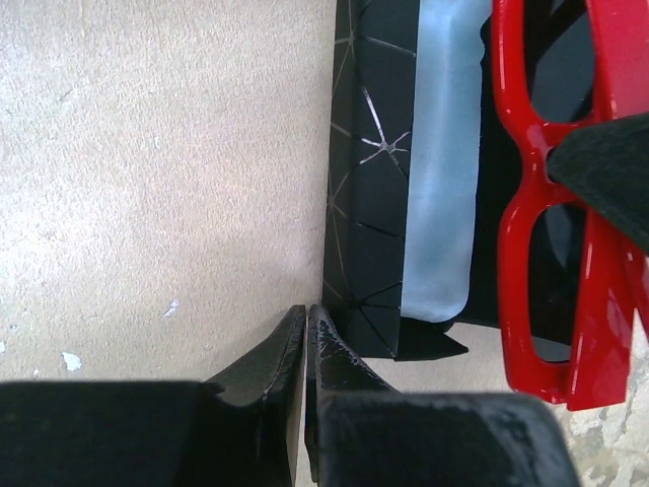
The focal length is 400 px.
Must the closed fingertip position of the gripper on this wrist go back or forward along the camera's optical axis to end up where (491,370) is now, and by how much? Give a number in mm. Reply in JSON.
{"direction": "forward", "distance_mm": 45}

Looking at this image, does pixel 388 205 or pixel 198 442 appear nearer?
pixel 198 442

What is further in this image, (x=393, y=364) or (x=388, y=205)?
(x=393, y=364)

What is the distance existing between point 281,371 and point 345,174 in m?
0.072

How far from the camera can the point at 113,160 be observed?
0.130 m

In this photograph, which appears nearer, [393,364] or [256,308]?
[256,308]

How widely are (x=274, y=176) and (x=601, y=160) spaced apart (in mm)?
101

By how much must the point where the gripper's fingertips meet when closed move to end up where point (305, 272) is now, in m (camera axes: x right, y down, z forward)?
(-0.001, -0.015, 0.008)

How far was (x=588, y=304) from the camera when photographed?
109 mm

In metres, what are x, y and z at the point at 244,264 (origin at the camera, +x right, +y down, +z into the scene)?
(-0.032, 0.007, 0.149)

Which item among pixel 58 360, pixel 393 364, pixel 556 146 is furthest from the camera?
pixel 393 364

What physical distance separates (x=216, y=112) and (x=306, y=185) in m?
0.041

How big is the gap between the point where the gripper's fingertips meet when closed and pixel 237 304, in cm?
2.7

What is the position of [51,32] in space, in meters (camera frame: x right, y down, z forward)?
(-0.086, -0.066, 0.120)

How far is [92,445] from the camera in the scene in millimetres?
30

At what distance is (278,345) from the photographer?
10.0 centimetres

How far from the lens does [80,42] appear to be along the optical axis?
0.402 feet

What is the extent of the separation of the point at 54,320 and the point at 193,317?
4.5 centimetres

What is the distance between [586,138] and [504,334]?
60mm

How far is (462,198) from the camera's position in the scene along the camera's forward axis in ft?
0.524

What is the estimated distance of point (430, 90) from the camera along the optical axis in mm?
150

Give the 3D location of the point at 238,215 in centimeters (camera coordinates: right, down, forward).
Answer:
(-3.3, -1.2, 14.5)

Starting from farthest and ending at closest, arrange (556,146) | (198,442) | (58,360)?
1. (58,360)
2. (556,146)
3. (198,442)

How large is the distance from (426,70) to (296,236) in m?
0.080

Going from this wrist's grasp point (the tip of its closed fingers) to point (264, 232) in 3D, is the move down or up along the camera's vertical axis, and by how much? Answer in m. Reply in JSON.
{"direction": "up", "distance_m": 0.030}

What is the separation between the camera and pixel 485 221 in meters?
0.164

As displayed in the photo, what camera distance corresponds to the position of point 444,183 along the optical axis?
15.6 centimetres
